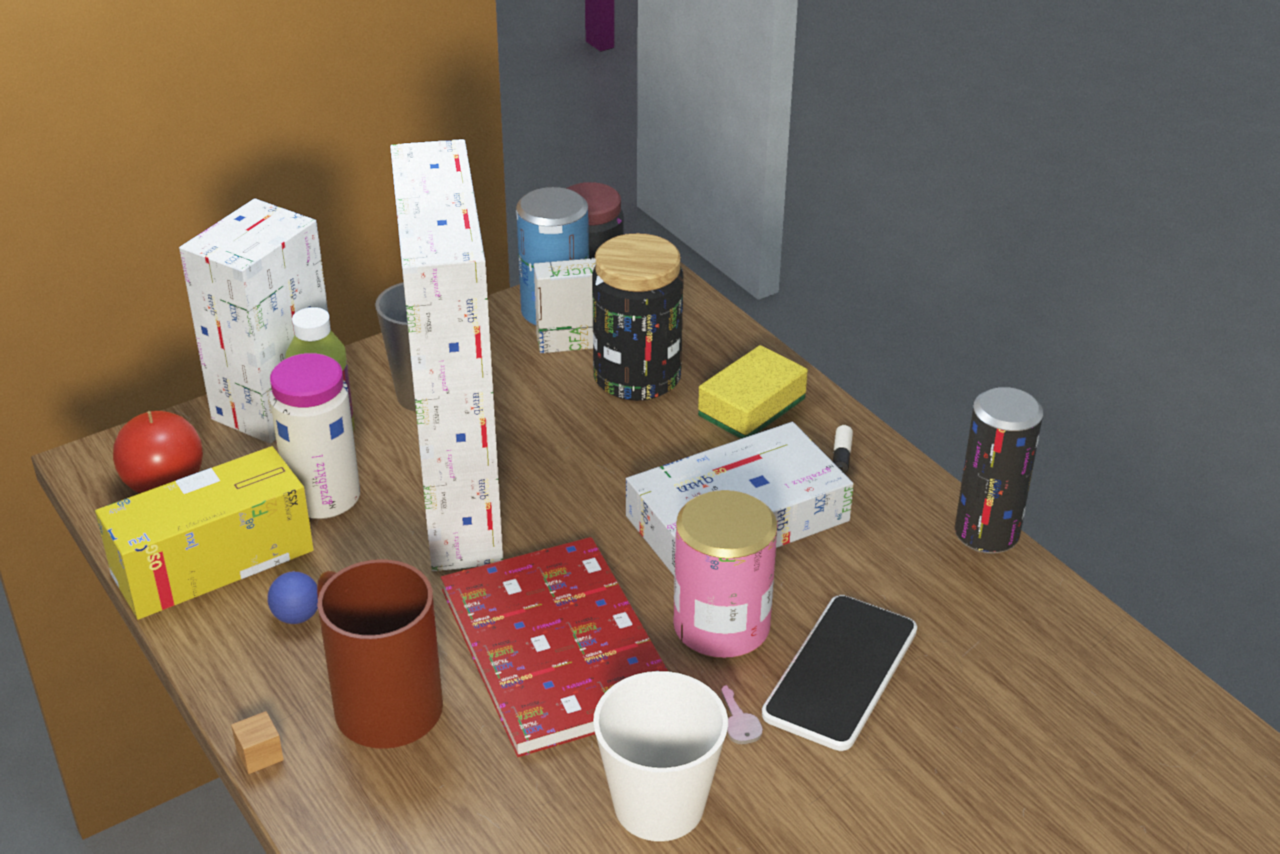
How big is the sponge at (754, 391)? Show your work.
Real span ≈ 9.4 cm
Edge pixels: (711, 421), (795, 364)
Apparent span = √((795 − 711)² + (421 − 364)²) = 102 px
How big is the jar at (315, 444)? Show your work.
Real span ≈ 13.8 cm
Edge pixels: (302, 354), (326, 517)
Apparent span = √((326 − 302)² + (517 − 354)²) = 165 px
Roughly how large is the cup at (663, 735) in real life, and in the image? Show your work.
Real span ≈ 10.9 cm
Edge pixels: (648, 673), (687, 832)
Apparent span = √((687 − 648)² + (832 − 673)²) = 164 px
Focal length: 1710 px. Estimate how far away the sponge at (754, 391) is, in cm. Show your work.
Depth = focal length × real span ÷ apparent span = 1710 × 9.4 ÷ 102 = 157.6 cm
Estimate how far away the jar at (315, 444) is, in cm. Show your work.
Depth = focal length × real span ÷ apparent span = 1710 × 13.8 ÷ 165 = 143.0 cm
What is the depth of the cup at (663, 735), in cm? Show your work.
Depth = focal length × real span ÷ apparent span = 1710 × 10.9 ÷ 164 = 113.7 cm
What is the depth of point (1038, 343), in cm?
309.7
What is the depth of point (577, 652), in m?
1.274
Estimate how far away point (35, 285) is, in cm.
176.0
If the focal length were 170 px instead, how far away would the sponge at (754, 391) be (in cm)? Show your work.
Depth = focal length × real span ÷ apparent span = 170 × 9.4 ÷ 102 = 15.7 cm
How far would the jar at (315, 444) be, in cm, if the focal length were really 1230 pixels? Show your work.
Depth = focal length × real span ÷ apparent span = 1230 × 13.8 ÷ 165 = 102.9 cm
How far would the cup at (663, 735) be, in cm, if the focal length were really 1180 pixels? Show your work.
Depth = focal length × real span ÷ apparent span = 1180 × 10.9 ÷ 164 = 78.4 cm
